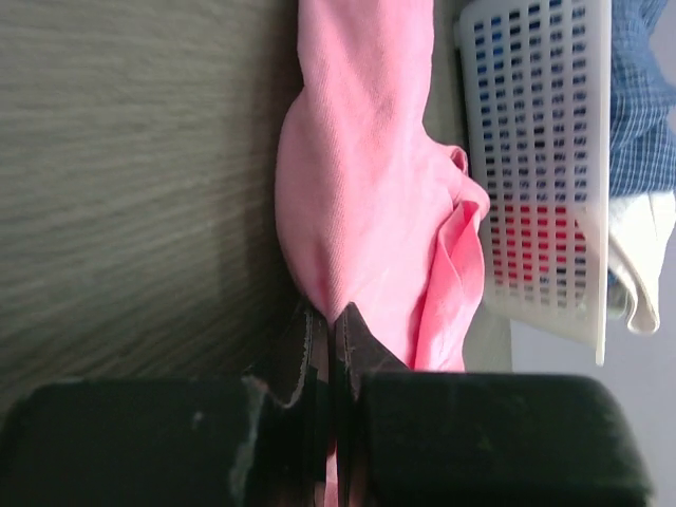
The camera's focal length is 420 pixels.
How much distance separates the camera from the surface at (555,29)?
~279 mm

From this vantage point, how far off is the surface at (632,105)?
~288 mm

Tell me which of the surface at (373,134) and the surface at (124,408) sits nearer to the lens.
The surface at (124,408)

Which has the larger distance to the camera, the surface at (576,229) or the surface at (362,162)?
The surface at (576,229)

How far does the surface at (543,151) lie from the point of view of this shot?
~313 mm

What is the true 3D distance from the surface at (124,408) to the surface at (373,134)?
~123 mm

